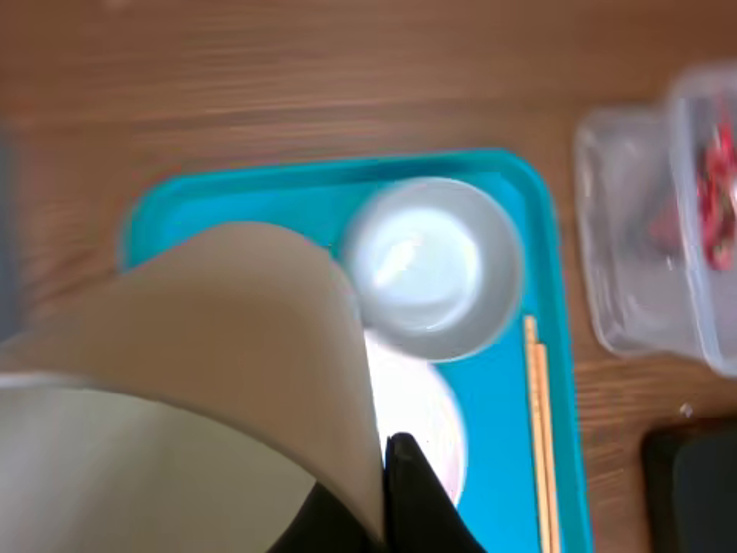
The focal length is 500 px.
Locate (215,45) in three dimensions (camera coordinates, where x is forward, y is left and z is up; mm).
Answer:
(355, 108, 164)

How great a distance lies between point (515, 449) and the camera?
14.88 inches

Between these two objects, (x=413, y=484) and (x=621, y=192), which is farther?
(x=621, y=192)

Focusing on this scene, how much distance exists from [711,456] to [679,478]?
1.98 inches

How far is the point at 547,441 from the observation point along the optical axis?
0.376m

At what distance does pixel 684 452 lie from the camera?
0.370 meters

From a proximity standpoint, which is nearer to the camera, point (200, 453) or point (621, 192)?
point (200, 453)

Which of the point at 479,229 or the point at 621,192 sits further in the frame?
the point at 621,192

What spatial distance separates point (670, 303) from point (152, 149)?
1.290 feet

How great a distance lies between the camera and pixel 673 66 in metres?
0.405

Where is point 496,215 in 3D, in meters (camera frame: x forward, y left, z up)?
(0.339, -0.088, 0.041)

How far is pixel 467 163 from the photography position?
36.9 cm

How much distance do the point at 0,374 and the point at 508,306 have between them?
1.016 ft

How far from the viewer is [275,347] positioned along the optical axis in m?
0.086

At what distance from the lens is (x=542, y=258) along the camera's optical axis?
1.231 feet

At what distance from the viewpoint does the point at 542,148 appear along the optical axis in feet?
1.273

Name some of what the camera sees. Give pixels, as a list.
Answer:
- pale beige dish [165, 401]

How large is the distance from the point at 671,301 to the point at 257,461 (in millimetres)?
348
